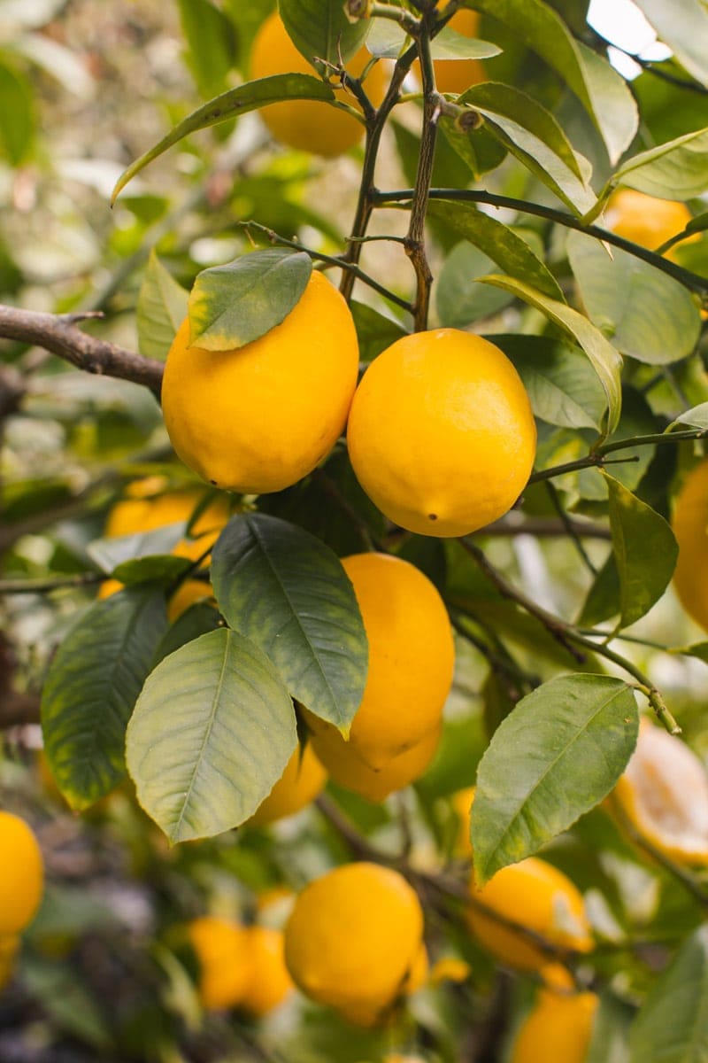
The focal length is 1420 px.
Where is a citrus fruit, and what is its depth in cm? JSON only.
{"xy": [265, 395], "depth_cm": 43.8}
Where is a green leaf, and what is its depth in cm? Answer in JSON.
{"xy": [232, 110], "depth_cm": 45.0}
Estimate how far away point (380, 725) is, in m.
0.482
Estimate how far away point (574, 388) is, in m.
0.489
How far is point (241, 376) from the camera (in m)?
0.439
